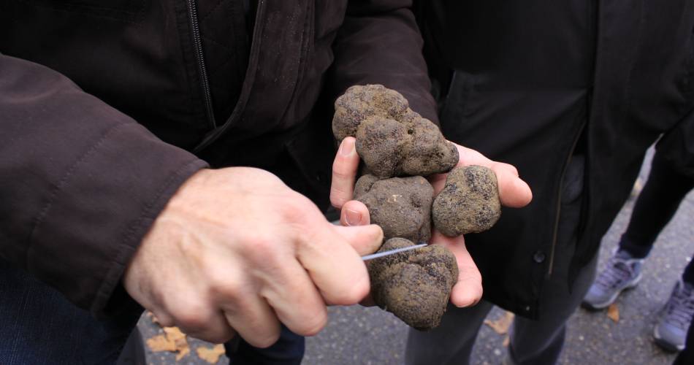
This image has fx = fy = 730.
Q1. Please report the distance between the lens and the gray sneaker @ 614,280. [feet] A rough figure will do.
A1. 5 ft

